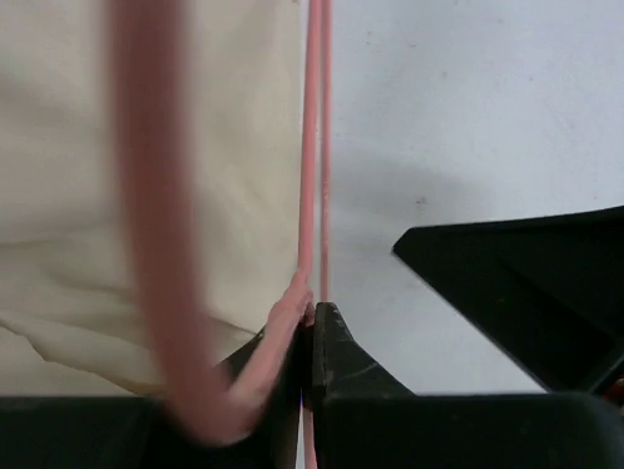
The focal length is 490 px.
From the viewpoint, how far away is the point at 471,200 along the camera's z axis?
1.020ft

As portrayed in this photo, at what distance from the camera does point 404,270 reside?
283mm

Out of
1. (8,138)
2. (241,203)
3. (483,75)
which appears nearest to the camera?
(8,138)

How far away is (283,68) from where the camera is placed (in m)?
0.228

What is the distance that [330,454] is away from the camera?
40 mm

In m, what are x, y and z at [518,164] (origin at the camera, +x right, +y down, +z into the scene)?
(0.143, -0.048, 0.335)

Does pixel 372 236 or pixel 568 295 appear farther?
pixel 372 236

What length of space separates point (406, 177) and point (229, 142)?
11.4cm

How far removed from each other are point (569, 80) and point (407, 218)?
0.193m

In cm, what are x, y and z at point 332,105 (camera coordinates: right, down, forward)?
(1.1, -6.5, 25.2)

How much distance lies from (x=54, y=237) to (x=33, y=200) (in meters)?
0.015

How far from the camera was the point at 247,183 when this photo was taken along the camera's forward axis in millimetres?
214

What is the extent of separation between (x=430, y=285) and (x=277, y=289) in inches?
2.97

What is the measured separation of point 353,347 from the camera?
10.3 centimetres

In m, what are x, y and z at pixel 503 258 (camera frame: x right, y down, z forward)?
(0.065, 0.008, 0.164)

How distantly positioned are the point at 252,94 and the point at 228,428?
0.192 m

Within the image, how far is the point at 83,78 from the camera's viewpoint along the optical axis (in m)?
0.190

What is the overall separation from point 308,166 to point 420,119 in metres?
0.086

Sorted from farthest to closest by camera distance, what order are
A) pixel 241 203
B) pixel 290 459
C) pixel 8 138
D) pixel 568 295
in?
pixel 241 203
pixel 8 138
pixel 568 295
pixel 290 459

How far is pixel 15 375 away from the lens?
13.7 centimetres

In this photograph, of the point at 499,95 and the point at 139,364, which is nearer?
the point at 139,364

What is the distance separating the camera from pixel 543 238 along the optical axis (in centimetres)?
16.0
